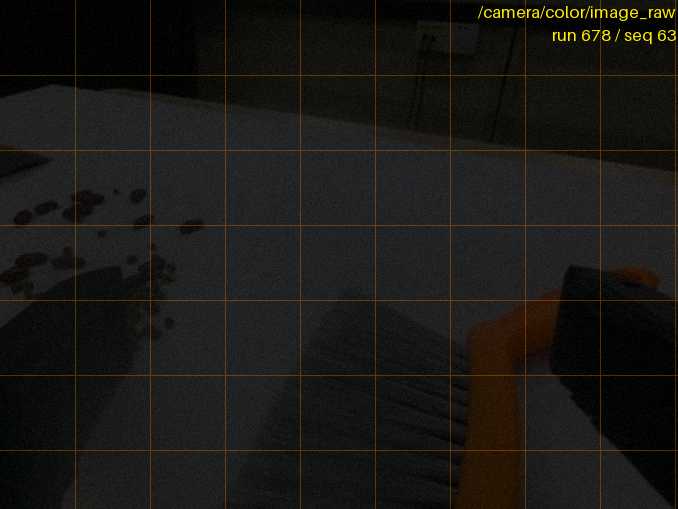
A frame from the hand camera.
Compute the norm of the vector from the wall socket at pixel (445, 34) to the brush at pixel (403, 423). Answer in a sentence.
The distance from the wall socket at pixel (445, 34) to the brush at pixel (403, 423) is 1.407 m.
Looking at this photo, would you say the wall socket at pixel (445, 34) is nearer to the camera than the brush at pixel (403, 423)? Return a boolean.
False
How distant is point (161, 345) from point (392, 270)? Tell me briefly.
The Euclidean distance from point (392, 270) to point (161, 345) measures 0.125 m.
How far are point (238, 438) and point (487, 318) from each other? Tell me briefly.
The estimated distance from point (487, 318) to point (238, 438) is 0.128 m.
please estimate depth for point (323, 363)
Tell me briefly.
Along the camera's viewing axis, point (323, 363) is 0.200 m out.
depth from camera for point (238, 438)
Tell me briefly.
The picture puts point (238, 438) at a depth of 0.166 m.
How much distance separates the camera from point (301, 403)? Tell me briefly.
In camera coordinates, point (301, 403) has a depth of 0.181 m.
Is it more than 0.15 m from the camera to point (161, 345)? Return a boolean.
True
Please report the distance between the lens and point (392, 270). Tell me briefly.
The distance from the camera to point (392, 270) is 0.264 m.
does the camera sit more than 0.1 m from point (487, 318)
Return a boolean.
True
